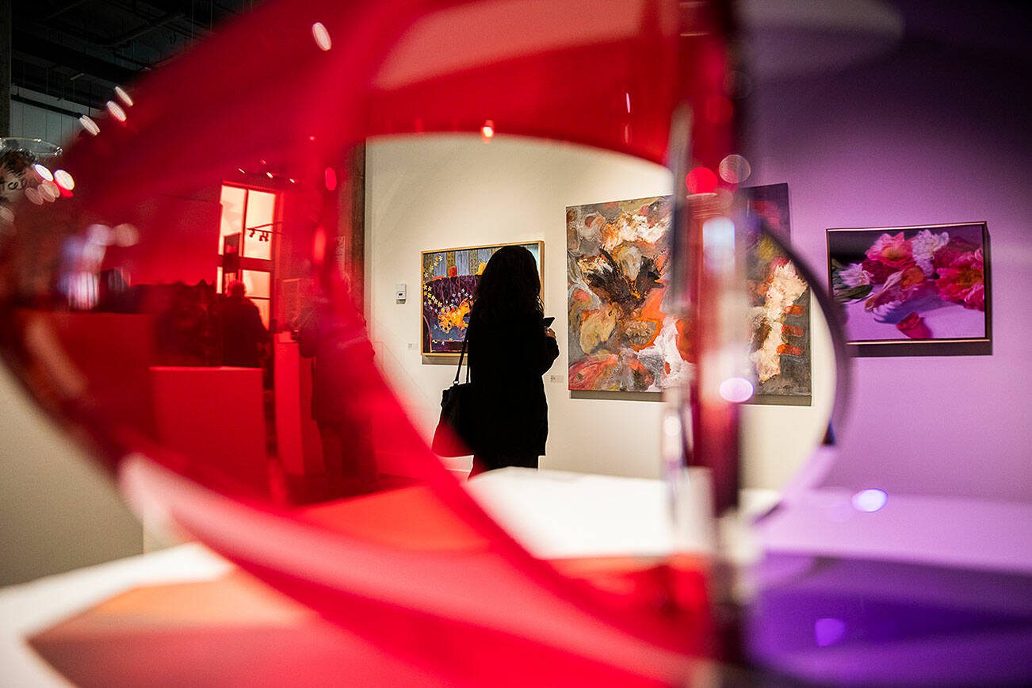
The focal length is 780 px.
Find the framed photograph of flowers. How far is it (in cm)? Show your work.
Pixel: (912, 288)
Edges: (827, 273), (991, 304)
Size in the image = sqrt((991 - 827)**2 + (304 - 273)**2) = 167 px
Actual size ~ 93.4 cm
Depth = focal length * actual size / size in the image = 780 * 93.4 / 167 = 436.2 cm
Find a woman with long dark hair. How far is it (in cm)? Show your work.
Pixel: (509, 361)
Edges: (509, 464), (511, 246)
Size in the image = sqrt((511 - 509)**2 + (464 - 246)**2) = 218 px
Actual size ~ 100.0 cm
Depth = focal length * actual size / size in the image = 780 * 100.0 / 218 = 357.8 cm
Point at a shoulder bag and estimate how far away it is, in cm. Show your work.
Pixel: (456, 416)
Edges: (451, 455), (468, 330)
Size in the image = sqrt((468 - 451)**2 + (455 - 330)**2) = 126 px
Actual size ~ 60.7 cm
Depth = focal length * actual size / size in the image = 780 * 60.7 / 126 = 375.8 cm
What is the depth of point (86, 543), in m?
1.941
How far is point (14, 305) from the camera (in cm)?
155.7
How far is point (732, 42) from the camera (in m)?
1.426
